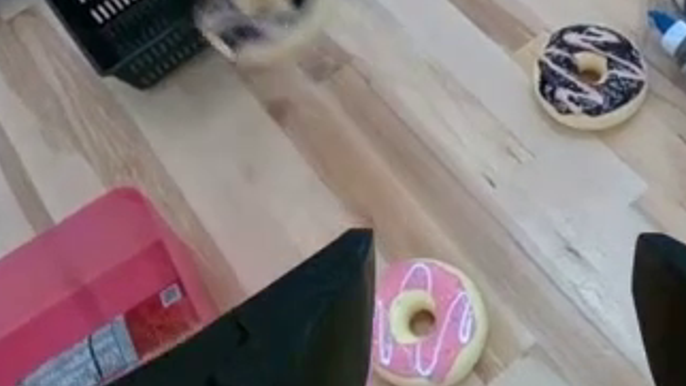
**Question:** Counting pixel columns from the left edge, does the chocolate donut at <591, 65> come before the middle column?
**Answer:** No

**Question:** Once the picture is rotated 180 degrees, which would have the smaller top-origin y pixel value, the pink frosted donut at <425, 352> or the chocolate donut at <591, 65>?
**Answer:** The pink frosted donut

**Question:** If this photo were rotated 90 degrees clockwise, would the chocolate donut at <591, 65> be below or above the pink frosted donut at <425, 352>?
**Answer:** Below

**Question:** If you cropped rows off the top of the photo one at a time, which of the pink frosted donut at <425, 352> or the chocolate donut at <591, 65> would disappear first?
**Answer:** The chocolate donut

